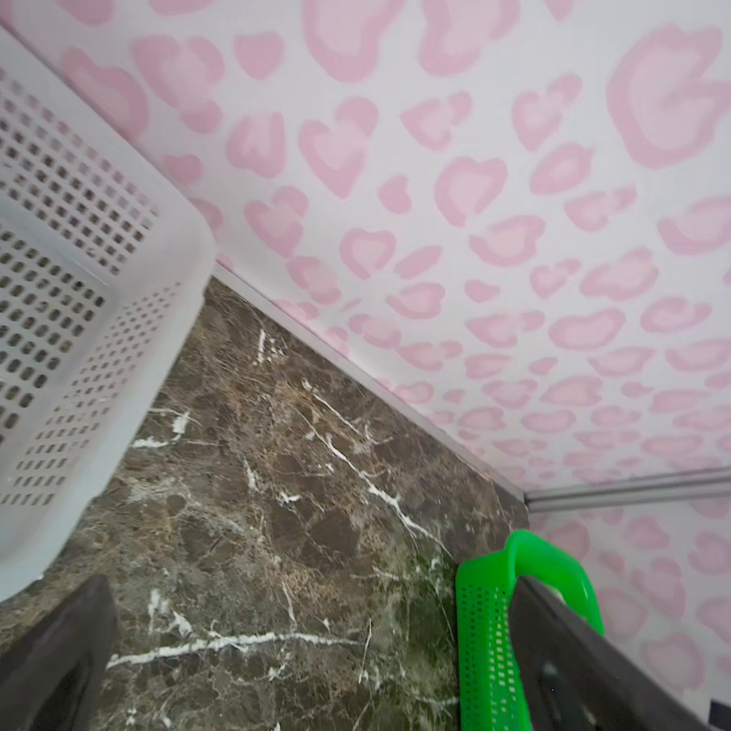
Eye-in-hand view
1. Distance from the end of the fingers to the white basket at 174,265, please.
Close to 0.279 metres.
